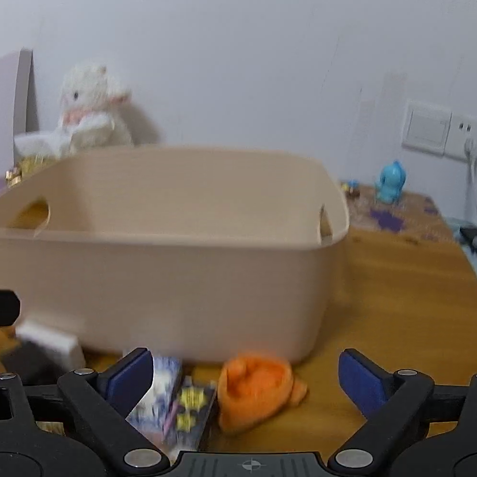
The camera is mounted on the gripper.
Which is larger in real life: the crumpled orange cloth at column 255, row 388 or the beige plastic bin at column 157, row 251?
the beige plastic bin

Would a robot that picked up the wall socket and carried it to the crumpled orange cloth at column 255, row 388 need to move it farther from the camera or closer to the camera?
closer

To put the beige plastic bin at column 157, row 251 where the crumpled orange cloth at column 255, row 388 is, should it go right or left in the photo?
right

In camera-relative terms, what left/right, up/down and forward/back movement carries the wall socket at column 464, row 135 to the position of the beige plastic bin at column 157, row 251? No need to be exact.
left by 45 cm / down by 24 cm / back by 35 cm

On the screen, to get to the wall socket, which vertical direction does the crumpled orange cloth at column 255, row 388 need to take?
up

